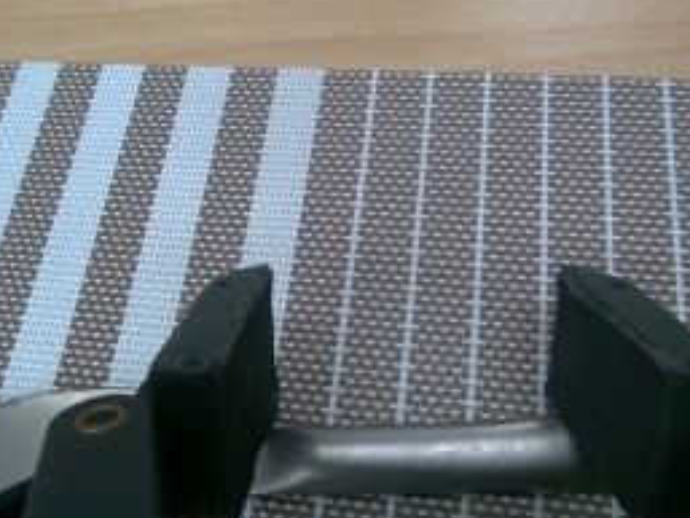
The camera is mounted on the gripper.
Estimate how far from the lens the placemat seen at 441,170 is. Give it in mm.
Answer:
about 125 millimetres
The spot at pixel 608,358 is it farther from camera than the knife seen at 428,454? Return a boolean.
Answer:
false
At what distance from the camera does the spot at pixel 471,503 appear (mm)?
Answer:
about 100 millimetres
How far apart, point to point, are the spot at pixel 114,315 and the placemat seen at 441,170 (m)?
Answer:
about 0.076 metres
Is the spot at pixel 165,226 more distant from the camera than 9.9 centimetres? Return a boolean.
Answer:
true
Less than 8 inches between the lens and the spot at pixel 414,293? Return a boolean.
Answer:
true
